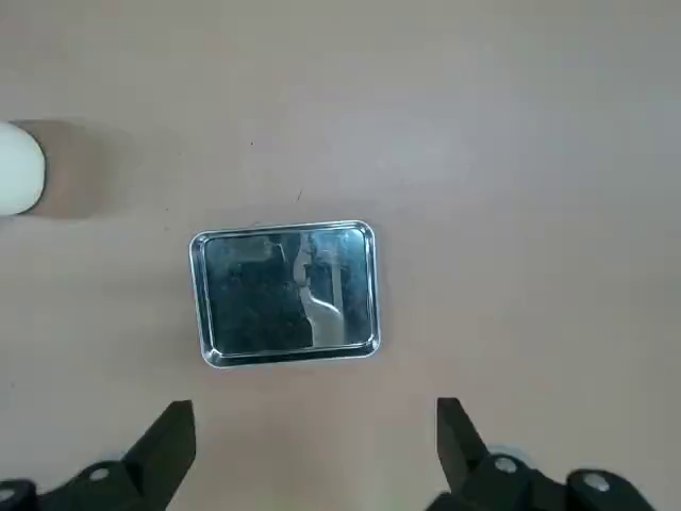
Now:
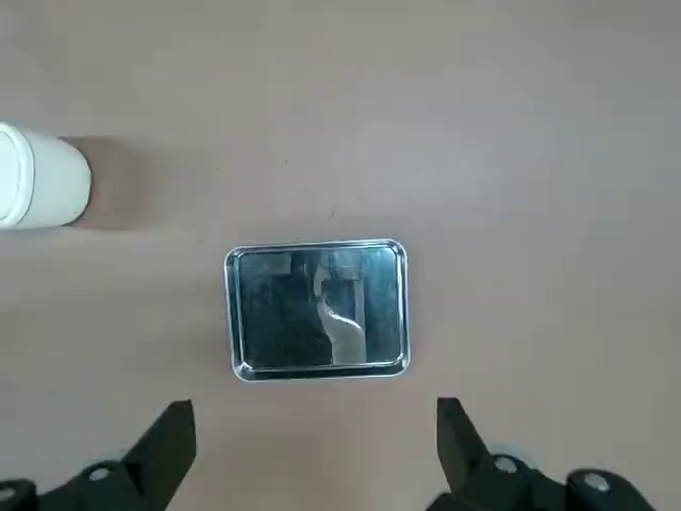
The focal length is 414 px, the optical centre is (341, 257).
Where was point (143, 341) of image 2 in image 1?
[109, 331]
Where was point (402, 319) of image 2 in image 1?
[372, 301]
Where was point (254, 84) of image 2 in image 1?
[214, 63]
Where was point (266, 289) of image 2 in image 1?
[234, 273]
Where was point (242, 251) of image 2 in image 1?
[207, 236]
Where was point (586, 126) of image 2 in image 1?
[550, 103]
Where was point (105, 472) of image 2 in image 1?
on the gripper
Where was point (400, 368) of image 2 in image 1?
[371, 349]
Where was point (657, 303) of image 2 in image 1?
[619, 277]
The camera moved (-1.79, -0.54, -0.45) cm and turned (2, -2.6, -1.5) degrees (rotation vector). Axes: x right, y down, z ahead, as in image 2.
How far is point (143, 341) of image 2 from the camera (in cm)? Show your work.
Match in image 1: (109, 331)
Lens distortion: small
Corrected for the turn = (109, 331) rotated by (-2, 2.6, 1.5) degrees = (130, 338)
Disparity in x = 130 - 143 = -13 px
Pixels from centre = 130 - 341 = -211 px
Depth = (focal length × move right - pixels from centre × move ahead) / disparity = (414 × (-1.79) - (-211) × (-0.45)) / (-13) = (-741.06 - 94.95) / (-13) = -836.01 / (-13) = 64.3 cm
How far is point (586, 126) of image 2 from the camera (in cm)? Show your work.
Match in image 1: (550, 103)
Lens distortion: small
Corrected for the turn = (550, 103) rotated by (-2, 2.6, 1.5) degrees = (575, 122)
Disparity in x = 575 - 586 = -11 px
Pixels from centre = 575 - 341 = 234 px
Depth = (focal length × move right - pixels from centre × move ahead) / disparity = (414 × (-1.79) - 234 × (-0.45)) / (-11) = (-741.06 - (-105.3)) / (-11) = -635.76 / (-11) = 57.8 cm
